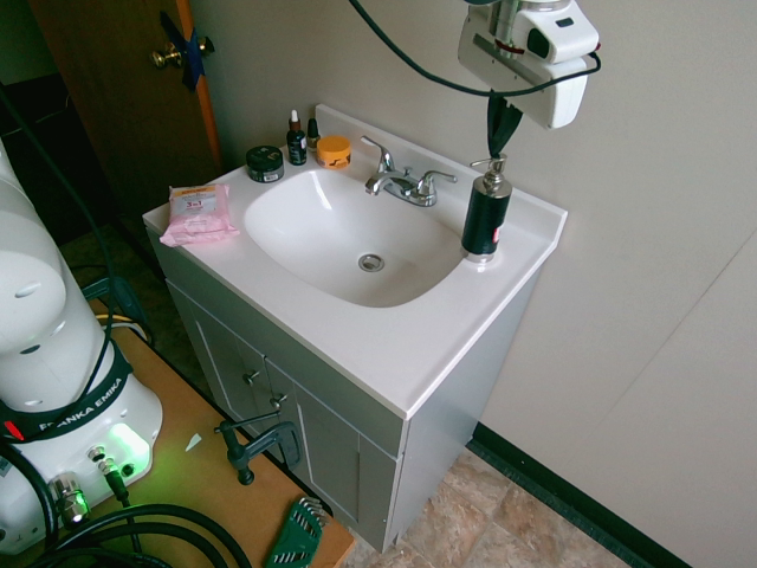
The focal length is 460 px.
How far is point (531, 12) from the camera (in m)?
0.491
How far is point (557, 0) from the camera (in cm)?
48.4
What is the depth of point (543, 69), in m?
0.523
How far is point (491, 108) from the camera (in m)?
0.636
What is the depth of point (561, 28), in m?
0.486
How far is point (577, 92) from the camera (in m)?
0.520
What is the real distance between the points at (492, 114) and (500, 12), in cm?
14.4
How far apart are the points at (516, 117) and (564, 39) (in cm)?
14.4
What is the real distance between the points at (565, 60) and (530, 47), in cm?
4.1
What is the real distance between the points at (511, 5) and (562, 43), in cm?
7.2
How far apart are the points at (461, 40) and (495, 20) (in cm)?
10.5
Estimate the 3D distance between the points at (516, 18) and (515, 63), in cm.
6.5
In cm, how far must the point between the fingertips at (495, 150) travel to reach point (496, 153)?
1.1
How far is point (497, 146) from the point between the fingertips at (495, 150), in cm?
2.4
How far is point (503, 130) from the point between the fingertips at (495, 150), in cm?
5.1
